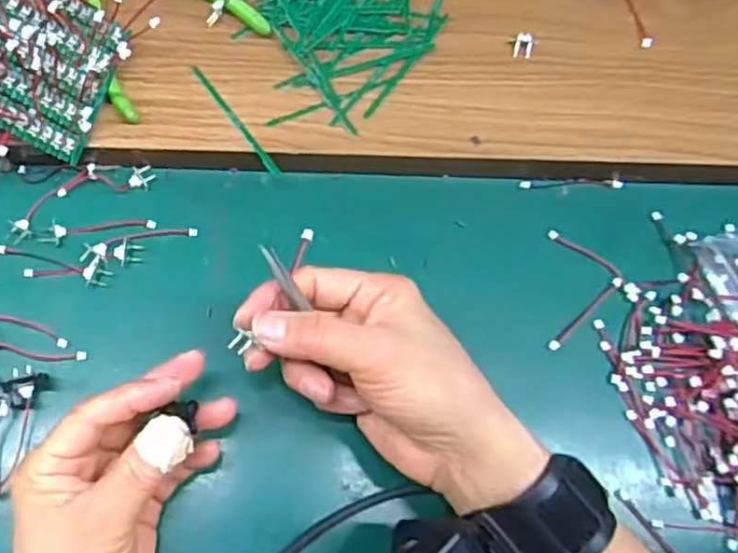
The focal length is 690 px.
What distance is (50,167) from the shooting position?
384 millimetres

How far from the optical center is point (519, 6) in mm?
449

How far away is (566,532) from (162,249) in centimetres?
23.6

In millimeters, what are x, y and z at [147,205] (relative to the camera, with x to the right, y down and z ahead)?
(-130, -41, 389)

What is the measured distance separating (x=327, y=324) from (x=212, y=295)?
0.111 m

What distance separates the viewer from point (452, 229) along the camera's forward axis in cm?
42.5

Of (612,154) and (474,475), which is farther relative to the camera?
(612,154)

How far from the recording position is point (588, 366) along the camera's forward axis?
417 millimetres

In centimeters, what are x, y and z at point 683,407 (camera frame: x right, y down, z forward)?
(15.5, 6.5, 41.5)

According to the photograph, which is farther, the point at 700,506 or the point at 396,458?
the point at 700,506

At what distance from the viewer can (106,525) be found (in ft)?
0.910

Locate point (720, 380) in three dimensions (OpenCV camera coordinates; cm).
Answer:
(17.4, 5.1, 41.8)

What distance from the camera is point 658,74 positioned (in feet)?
1.493

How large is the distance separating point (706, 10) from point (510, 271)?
20.6 cm

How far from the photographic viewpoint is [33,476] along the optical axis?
0.937 feet

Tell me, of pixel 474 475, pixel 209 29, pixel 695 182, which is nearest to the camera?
pixel 474 475

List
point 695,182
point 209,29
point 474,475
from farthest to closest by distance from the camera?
point 695,182 > point 209,29 > point 474,475

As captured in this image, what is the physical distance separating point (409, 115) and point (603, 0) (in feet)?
0.488

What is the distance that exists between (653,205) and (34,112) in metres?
0.357

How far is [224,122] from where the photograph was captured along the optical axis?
15.36 inches

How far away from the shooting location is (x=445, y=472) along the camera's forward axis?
0.324 metres

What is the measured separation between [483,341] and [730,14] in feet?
0.838
